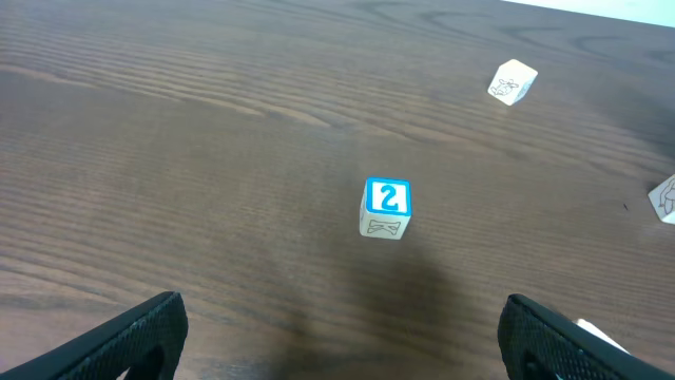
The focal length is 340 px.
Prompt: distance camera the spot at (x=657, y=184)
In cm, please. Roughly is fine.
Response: 30

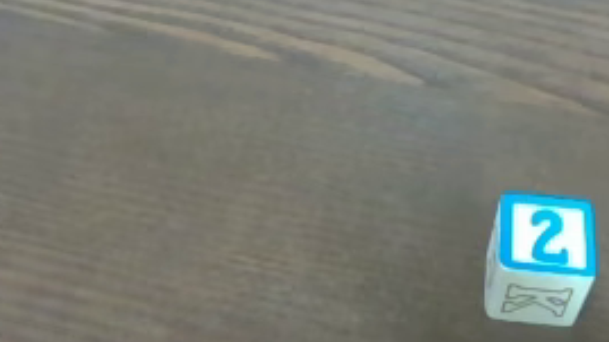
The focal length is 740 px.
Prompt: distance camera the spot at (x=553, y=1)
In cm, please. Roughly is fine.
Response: 34

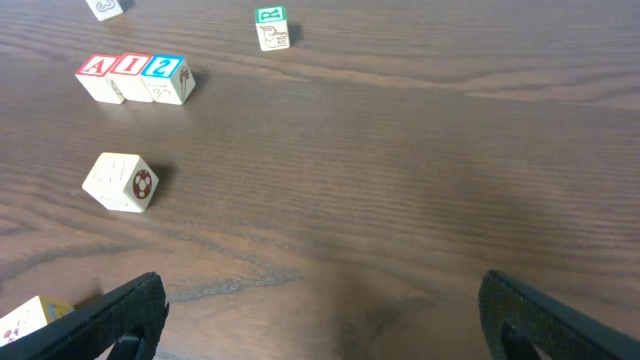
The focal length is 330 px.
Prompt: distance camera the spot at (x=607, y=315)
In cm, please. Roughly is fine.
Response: 18

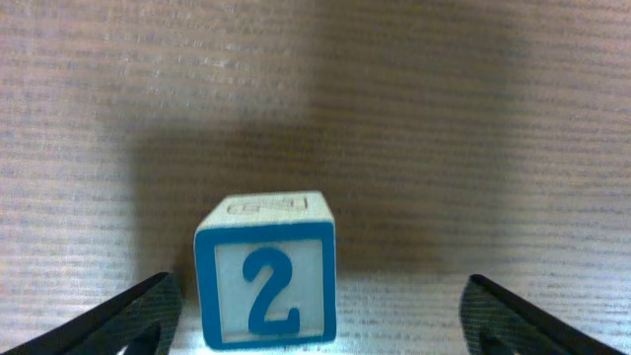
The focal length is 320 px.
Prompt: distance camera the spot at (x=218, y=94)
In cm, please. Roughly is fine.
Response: 9

